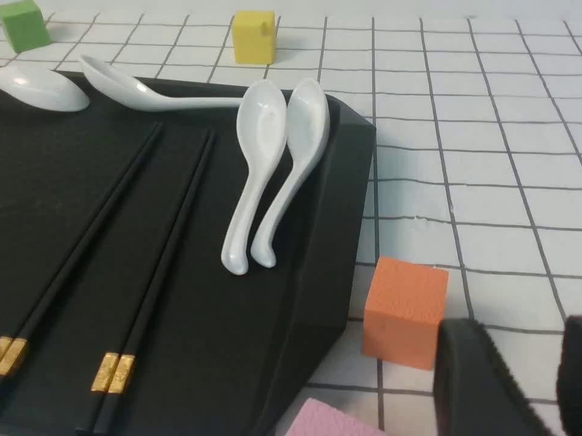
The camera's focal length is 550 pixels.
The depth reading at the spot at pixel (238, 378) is 268 millimetres.
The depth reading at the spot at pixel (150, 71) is 499 millimetres.
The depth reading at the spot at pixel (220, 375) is 270 millimetres.
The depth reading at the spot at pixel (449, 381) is 91 millimetres.
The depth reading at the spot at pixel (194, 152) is 400 millimetres.
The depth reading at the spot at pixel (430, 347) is 259 millimetres.
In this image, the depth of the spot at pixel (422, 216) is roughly 348 millimetres.
